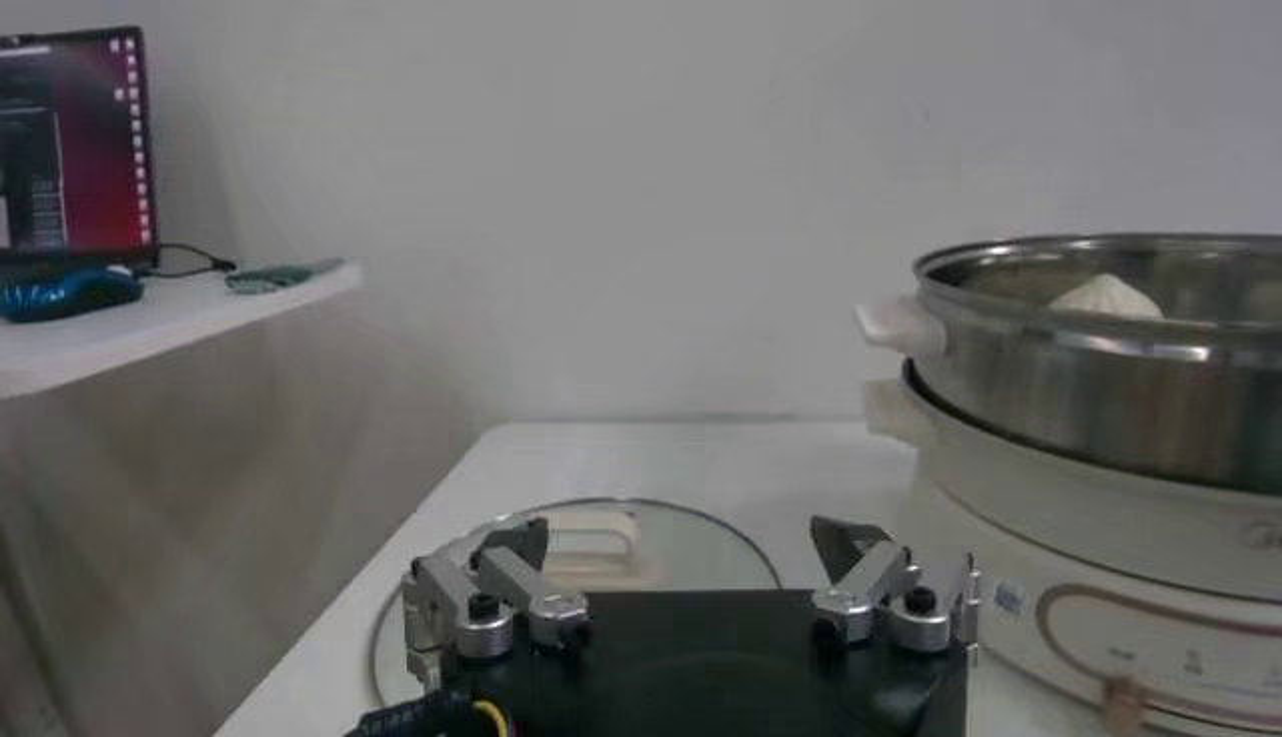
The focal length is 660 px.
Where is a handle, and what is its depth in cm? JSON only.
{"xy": [902, 329], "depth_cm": 38.4}
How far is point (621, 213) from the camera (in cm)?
71.2
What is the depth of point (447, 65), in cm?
68.7
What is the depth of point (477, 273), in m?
0.756
